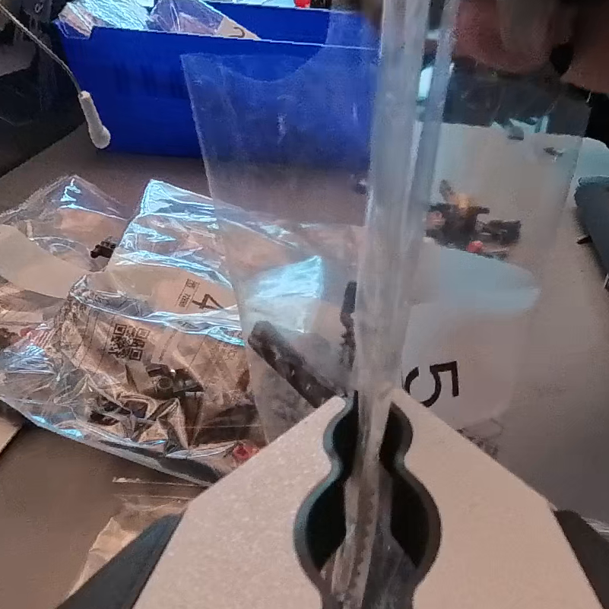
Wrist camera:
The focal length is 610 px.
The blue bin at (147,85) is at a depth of 63.1 centimetres.
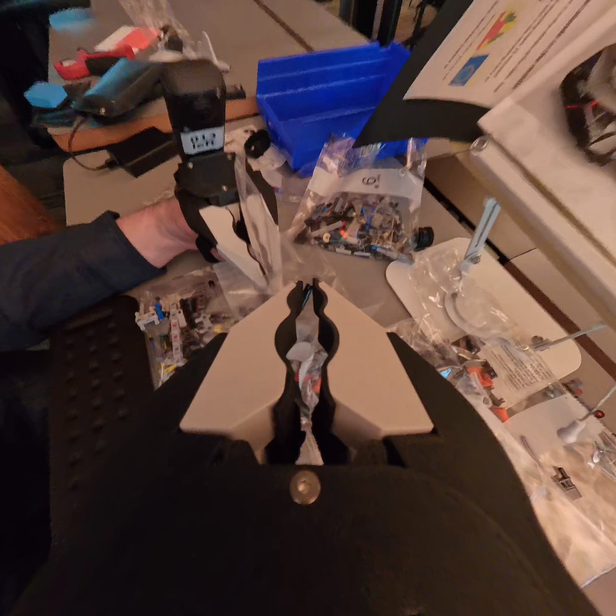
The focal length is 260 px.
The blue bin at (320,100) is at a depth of 54.4 centimetres.
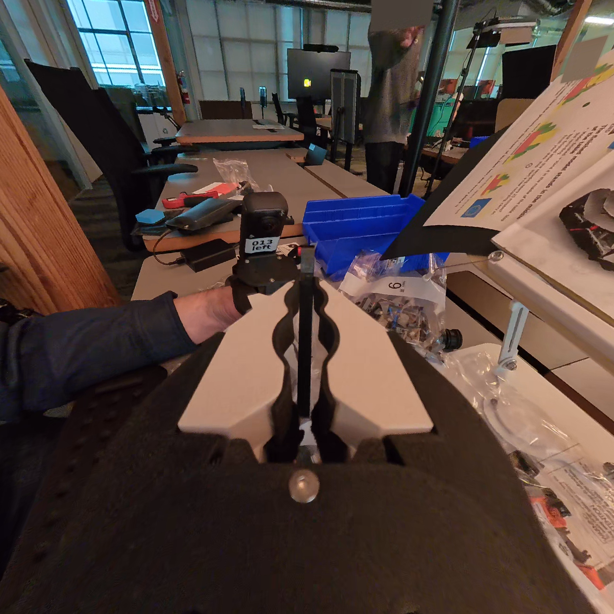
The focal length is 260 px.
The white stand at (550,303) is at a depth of 20.8 centimetres.
